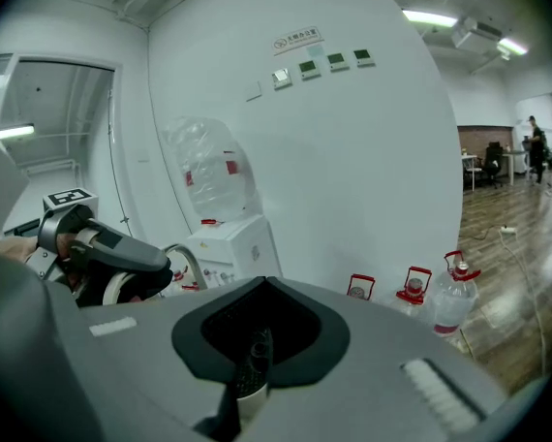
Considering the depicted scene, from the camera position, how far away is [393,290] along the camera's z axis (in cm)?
65.5

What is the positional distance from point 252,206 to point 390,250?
0.711 m

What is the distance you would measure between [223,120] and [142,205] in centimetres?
82.8

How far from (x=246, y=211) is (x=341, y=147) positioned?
516mm

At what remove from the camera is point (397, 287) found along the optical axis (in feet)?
2.106

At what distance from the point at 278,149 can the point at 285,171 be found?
10.0 centimetres

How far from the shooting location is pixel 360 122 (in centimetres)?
46.1

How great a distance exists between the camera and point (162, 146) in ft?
2.572

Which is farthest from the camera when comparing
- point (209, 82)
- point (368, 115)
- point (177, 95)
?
point (177, 95)

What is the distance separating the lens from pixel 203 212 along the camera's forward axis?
0.539 meters

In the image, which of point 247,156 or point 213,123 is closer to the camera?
point 213,123

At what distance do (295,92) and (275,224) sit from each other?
61.6 cm

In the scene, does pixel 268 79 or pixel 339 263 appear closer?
pixel 268 79

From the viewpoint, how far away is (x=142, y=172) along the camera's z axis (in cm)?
81.1

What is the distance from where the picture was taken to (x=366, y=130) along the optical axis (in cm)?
46.5

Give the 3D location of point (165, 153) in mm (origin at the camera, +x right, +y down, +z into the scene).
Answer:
(-765, -452, 796)

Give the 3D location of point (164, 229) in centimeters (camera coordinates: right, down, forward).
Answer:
(-85.7, 7.7, 96.2)

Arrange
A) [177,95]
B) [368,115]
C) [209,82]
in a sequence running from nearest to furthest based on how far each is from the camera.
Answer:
[368,115] < [209,82] < [177,95]

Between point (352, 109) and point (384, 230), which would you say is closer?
point (352, 109)

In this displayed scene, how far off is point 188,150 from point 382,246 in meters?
0.920

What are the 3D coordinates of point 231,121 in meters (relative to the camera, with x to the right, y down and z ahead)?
(-0.216, -0.486, 0.608)

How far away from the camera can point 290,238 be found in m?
0.738

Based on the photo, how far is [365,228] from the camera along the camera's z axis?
0.603 m
